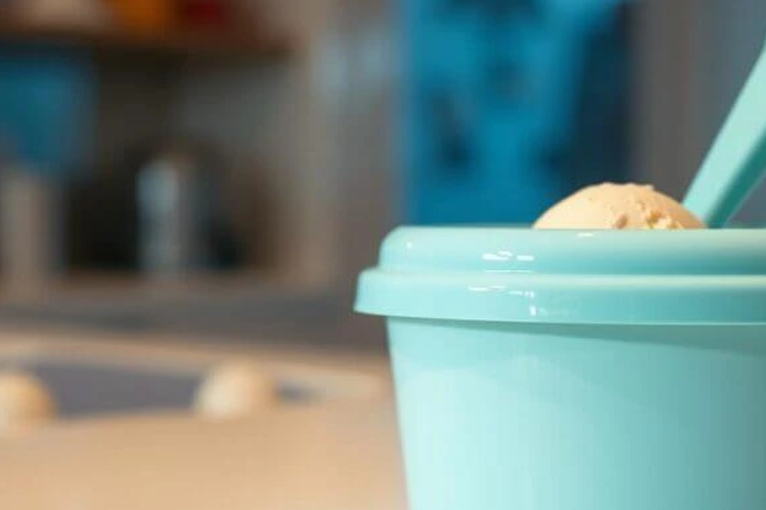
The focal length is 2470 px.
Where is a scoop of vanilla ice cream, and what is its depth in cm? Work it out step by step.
Pixel: (618, 211)
Edge pixels: (537, 219), (702, 221)
Span in pixels = √((702 - 537)² + (221 - 219)²) = 165 px
Real span ≈ 3.8 cm
Depth = focal length × real span / span in pixels = 2470 × 3.8 / 165 = 56.9 cm
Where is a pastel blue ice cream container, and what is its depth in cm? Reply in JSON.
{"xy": [654, 398], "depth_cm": 52.2}
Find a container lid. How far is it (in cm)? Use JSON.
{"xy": [658, 276], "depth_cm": 51.4}
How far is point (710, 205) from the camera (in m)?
0.574
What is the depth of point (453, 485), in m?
0.549
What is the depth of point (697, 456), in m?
0.525
